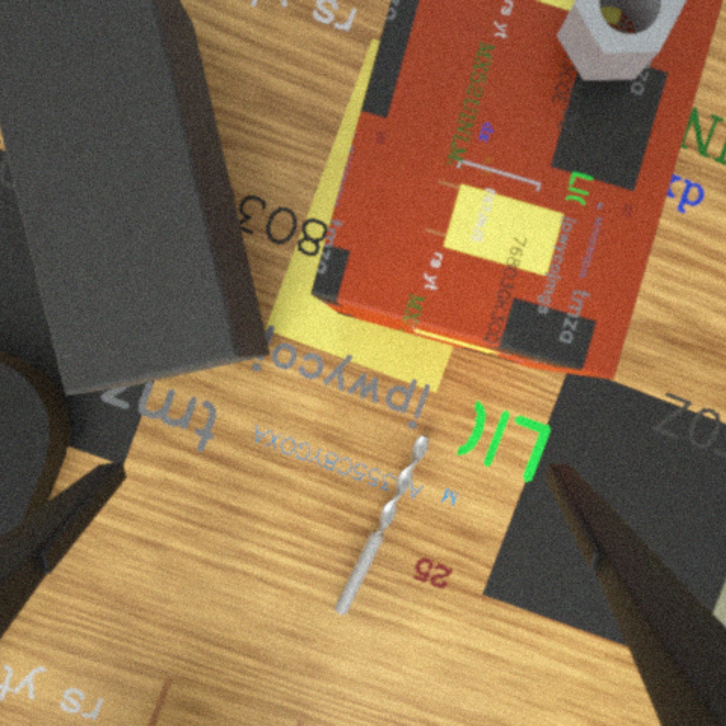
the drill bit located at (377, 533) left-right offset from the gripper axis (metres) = right by 0.007
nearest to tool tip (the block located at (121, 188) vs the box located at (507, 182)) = box
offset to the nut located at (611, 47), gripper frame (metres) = right by 0.056; up by 0.084; forward by 0.020
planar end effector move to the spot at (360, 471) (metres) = right by 0.001; down by 0.038
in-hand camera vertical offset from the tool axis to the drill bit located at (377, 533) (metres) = down by 0.055
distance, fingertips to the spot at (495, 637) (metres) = 0.111
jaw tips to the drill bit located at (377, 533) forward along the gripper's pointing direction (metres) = 0.040
